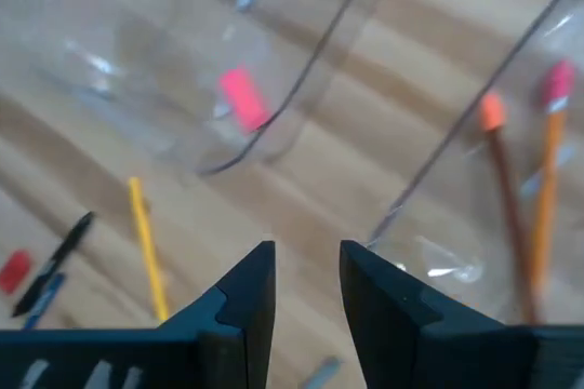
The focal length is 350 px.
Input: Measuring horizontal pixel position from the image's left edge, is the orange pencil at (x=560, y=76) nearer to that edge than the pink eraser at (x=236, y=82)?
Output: no
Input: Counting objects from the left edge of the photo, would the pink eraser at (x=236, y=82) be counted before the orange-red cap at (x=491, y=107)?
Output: yes
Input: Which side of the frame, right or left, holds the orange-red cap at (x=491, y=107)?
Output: right
